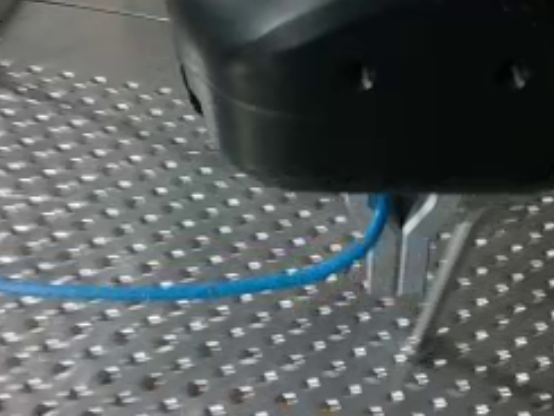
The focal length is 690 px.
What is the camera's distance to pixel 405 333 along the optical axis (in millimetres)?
334

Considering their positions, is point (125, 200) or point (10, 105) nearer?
point (125, 200)

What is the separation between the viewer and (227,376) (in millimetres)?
319

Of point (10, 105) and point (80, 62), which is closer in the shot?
point (10, 105)

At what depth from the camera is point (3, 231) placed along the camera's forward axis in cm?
36.9

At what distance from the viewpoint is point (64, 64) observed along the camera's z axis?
45.3cm

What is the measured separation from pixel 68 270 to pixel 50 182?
0.06 m

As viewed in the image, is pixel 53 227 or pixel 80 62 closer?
pixel 53 227

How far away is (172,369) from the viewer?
1.056ft

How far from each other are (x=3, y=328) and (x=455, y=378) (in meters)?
0.21

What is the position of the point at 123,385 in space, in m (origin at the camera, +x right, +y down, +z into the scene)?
(-0.069, 0.080, 0.315)

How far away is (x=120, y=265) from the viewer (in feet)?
1.17

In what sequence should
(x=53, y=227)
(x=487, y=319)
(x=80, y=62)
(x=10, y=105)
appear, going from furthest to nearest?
(x=80, y=62) > (x=10, y=105) > (x=53, y=227) > (x=487, y=319)

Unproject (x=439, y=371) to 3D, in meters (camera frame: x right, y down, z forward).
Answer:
(0.078, 0.079, 0.323)

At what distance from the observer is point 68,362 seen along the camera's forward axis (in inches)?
12.69

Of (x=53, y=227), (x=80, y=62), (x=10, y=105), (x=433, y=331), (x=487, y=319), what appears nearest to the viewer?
(x=433, y=331)

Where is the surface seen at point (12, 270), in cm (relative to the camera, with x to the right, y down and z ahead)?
(-13.0, 3.1, 35.3)

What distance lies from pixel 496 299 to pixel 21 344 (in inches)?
9.16

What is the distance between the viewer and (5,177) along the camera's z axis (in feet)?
1.29

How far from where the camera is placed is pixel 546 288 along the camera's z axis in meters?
0.35

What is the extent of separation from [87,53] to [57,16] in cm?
4.3

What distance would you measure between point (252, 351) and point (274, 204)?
0.301ft

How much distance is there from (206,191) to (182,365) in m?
0.11
